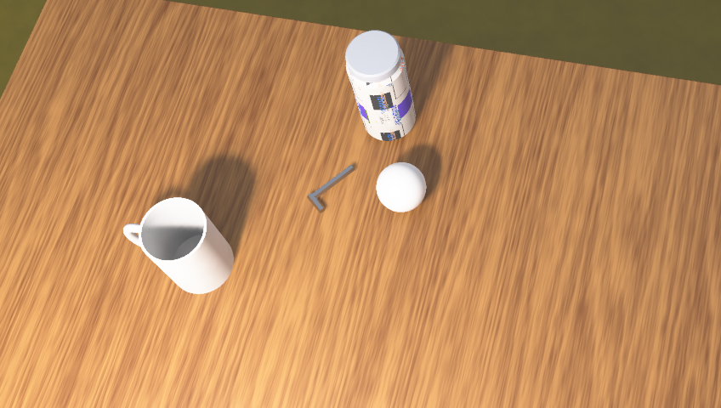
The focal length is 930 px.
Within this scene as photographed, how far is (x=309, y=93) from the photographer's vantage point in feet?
3.814

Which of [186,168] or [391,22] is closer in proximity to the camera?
[186,168]

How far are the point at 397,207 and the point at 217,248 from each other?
205 millimetres

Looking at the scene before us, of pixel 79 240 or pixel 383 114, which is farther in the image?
pixel 79 240

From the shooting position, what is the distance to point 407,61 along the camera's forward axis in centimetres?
116.0

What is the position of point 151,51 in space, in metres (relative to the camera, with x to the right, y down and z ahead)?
(-0.274, -0.200, 1.226)

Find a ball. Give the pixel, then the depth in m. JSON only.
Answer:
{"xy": [400, 187], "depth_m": 1.033}

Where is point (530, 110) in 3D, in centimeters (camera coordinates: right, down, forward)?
(20.2, -11.0, 110.6)

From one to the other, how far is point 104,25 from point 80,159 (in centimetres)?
20.1

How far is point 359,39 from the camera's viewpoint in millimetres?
1005

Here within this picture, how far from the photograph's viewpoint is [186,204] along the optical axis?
1.019 meters

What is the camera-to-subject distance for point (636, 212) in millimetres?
1036

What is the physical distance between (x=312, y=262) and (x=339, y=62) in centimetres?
26.7

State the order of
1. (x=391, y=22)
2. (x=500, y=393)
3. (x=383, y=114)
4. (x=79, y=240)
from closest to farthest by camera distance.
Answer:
(x=500, y=393), (x=383, y=114), (x=79, y=240), (x=391, y=22)

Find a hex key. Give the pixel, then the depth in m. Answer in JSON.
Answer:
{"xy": [326, 187], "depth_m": 1.099}

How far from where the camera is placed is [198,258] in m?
0.999

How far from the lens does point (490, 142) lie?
109.8 centimetres

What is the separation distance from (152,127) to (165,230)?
0.592 feet

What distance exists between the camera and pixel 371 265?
1.059 m
